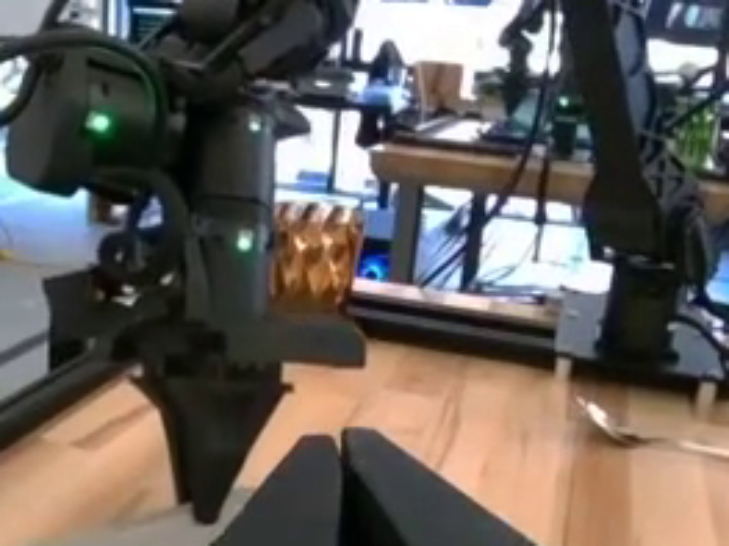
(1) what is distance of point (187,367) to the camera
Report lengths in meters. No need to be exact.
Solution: The estimated depth of point (187,367) from the camera is 0.42 m.
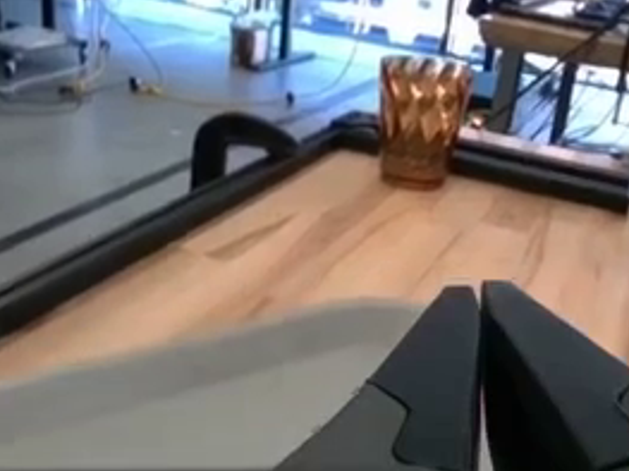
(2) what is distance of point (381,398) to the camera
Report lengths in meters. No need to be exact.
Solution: The estimated depth of point (381,398) from the camera is 0.07 m.
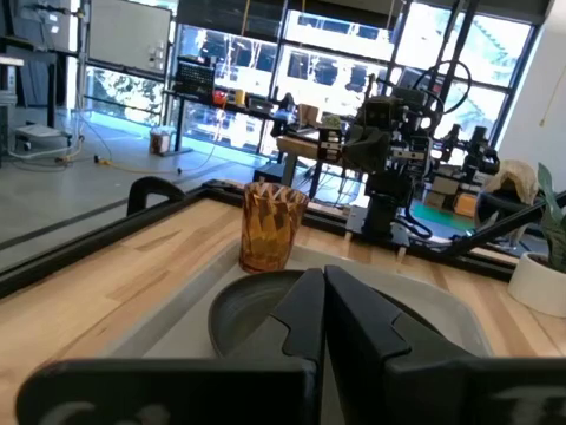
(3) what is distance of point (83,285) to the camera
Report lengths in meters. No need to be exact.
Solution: The estimated depth of point (83,285) from the camera is 0.42 m.
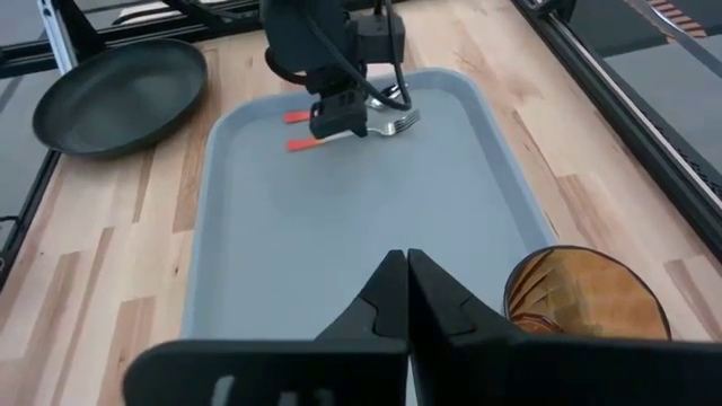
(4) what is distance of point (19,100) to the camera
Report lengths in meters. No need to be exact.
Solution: The estimated depth of point (19,100) from the camera is 0.60 m.
